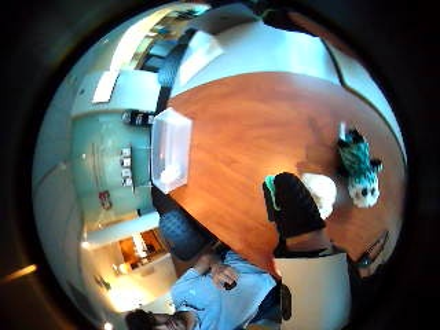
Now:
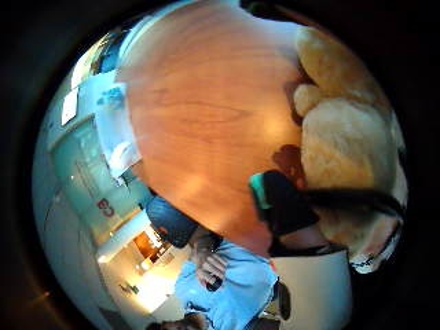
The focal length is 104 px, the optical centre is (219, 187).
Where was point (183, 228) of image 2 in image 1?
[190, 245]
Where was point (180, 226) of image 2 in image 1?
[189, 242]
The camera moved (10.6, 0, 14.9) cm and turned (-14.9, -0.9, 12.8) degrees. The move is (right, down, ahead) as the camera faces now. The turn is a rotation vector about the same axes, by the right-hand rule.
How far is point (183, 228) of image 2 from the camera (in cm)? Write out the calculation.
Match in image 1: (190, 245)
Lens distortion: too large to triangulate
Depth by eye ≈ 59.9 cm
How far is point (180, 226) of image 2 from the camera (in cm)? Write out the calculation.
Match in image 1: (189, 242)
Lens distortion: too large to triangulate
Depth by eye ≈ 59.8 cm
